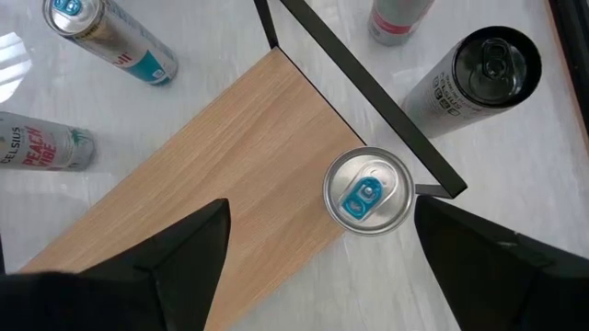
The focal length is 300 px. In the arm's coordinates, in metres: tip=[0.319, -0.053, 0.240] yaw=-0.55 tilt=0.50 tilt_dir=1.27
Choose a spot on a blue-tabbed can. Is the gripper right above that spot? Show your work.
Blue-tabbed can: at (368, 192)
Going straight down, the gripper lands at: (325, 212)
Gap right in the image: about 0.024 m
Gap up in the image: about 0.011 m
Image right, in the arm's axes = (cos(yaw), sin(yaw)) = (cos(-0.55), sin(-0.55)) = (0.853, -0.523)
Image up, in the arm's axes = (-sin(yaw), cos(yaw)) = (0.523, 0.853)
Move = gap right * image right + gap up * image up = 0.024 * (0.853, -0.523) + 0.011 * (0.523, 0.853) = (0.026, -0.003) m
Target = tip + move = (0.319, -0.053) + (0.026, -0.003) = (0.345, -0.056) m
Length of the move = sqrt(0.026^2 + (-0.003)^2) = 0.026 m
Lined up (within 0.02 m)? 0.026 >= 0.02, so no
